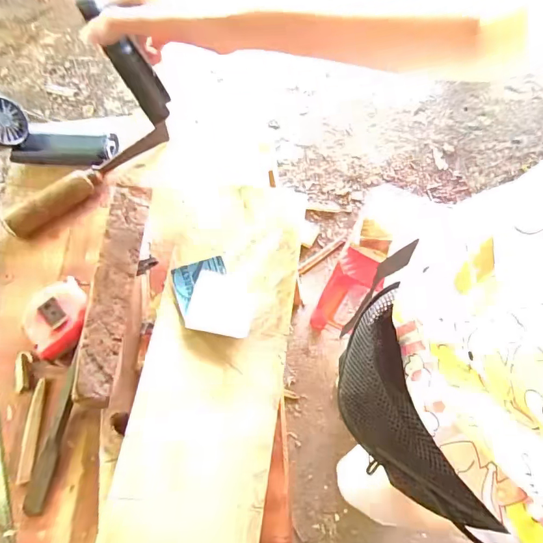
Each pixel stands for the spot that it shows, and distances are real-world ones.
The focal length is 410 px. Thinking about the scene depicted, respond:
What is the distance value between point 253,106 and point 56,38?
0.899 metres

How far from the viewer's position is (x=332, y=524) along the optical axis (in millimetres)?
1174

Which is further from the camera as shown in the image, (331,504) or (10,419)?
(331,504)

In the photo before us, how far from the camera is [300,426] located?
126.2cm

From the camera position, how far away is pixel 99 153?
1.740 ft

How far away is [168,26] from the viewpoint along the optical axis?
32.9cm

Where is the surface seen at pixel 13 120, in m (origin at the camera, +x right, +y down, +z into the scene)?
(-0.302, -0.180, 0.513)

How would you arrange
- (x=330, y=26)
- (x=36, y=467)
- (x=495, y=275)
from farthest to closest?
(x=36, y=467) > (x=330, y=26) > (x=495, y=275)

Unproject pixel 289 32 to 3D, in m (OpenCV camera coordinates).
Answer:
(0.016, -0.211, 0.350)

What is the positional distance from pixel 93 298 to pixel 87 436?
139mm

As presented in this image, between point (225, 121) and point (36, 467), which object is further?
point (225, 121)

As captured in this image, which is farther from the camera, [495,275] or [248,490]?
[248,490]

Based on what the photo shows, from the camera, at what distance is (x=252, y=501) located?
391 mm

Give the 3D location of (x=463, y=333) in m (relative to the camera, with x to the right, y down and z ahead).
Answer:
(0.125, 0.040, 0.260)

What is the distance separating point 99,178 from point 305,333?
923 millimetres

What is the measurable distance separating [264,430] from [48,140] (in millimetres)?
435

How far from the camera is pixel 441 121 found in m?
1.445

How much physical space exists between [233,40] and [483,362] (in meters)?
0.324

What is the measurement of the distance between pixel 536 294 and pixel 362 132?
56.04 inches

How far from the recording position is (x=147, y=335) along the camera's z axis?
0.432m

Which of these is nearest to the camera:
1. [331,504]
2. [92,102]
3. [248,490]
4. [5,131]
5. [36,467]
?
[248,490]

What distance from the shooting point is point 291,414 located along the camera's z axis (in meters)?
1.270

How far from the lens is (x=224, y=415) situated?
0.403 metres
